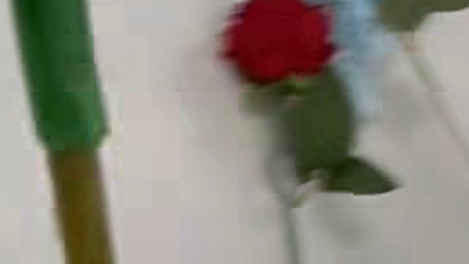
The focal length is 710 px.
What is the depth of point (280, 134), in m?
0.516
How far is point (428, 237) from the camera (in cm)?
55.1
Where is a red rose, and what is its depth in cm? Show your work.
Position in the image: (267, 38)
Edge pixels: (222, 36), (331, 36)
Size in the image = 331 − 222 = 109 px
Real size ≈ 7.3 cm
Depth = focal length × real size ÷ size in the image = 710 × 7.3 ÷ 109 = 47.6 cm
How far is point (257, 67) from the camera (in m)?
0.474
